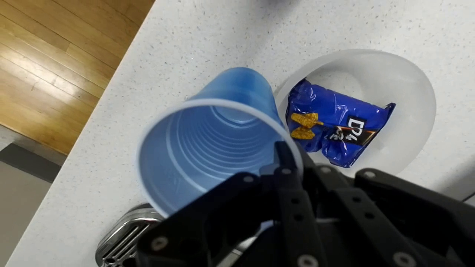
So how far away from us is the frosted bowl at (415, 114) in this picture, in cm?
Approx. 39.5 centimetres.
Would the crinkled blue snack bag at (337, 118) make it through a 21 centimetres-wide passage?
Yes.
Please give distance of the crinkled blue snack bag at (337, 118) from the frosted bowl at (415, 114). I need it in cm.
Approx. 13.3 centimetres.
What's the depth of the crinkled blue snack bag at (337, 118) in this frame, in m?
Approx. 0.357 metres.
